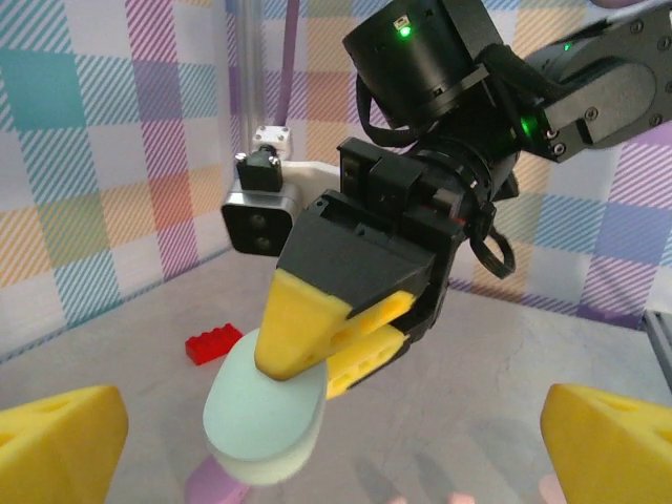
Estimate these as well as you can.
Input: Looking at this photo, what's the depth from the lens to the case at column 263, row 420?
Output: 0.140 m.
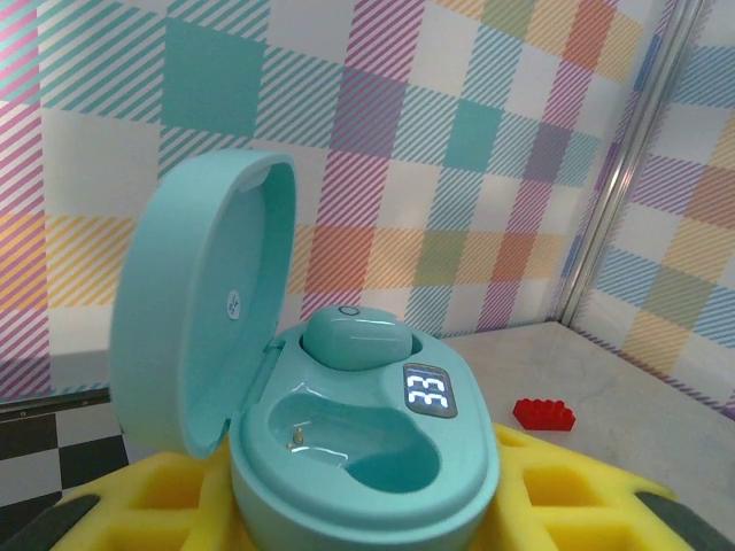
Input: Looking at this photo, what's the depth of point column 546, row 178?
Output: 0.738 m.
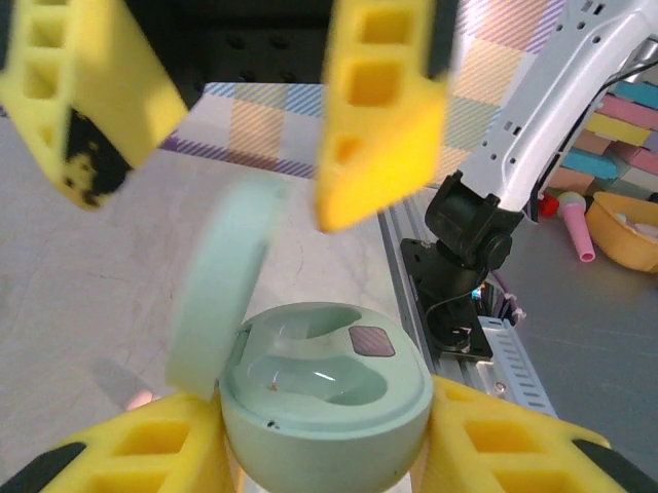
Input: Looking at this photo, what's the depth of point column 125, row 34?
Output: 0.111 m.
